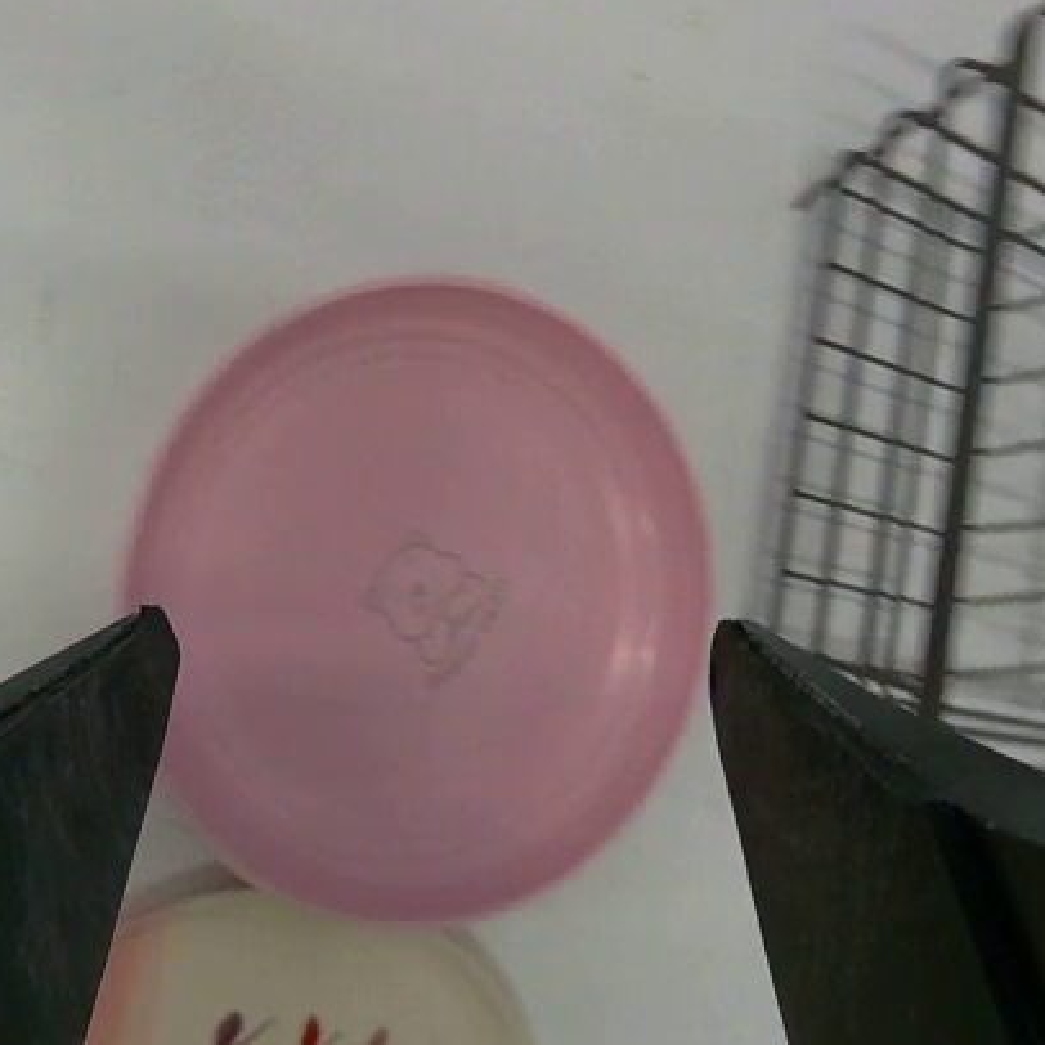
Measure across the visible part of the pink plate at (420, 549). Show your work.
Physical size: about 20.2 cm
Opposite edges: (349, 291), (498, 906)
Size in the image = sqrt((498 - 349)^2 + (906 - 291)^2) = 633 px
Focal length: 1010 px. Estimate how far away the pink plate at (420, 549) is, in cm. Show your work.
Depth = focal length * physical size / size in the image = 1010 * 20.2 / 633 = 32.2 cm
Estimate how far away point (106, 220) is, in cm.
29.0
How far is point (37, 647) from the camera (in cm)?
28.1
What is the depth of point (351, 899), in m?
0.312
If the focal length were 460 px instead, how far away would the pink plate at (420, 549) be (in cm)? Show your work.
Depth = focal length * physical size / size in the image = 460 * 20.2 / 633 = 14.7 cm
